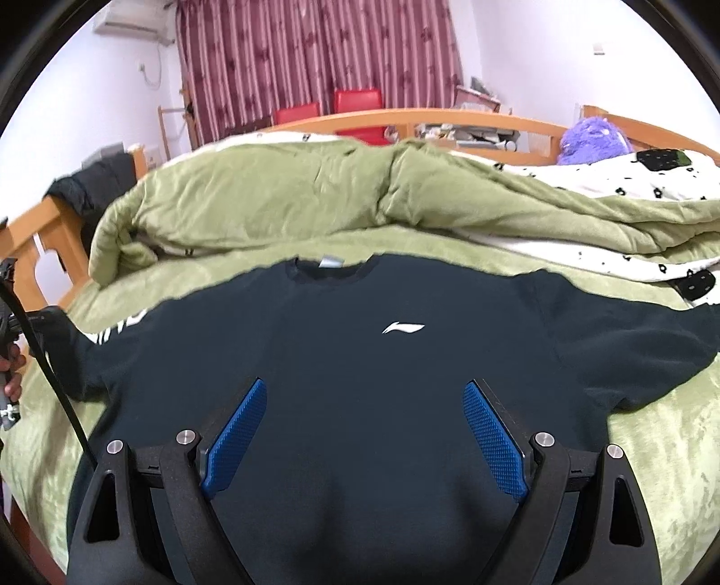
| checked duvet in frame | No. |
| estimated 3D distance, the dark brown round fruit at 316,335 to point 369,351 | No dark brown round fruit in view. |
| rumpled green duvet (x, y) | 270,198 |
| depth difference (the dark navy T-shirt at 360,360 farther than point 474,468) | 11.0 centimetres. |
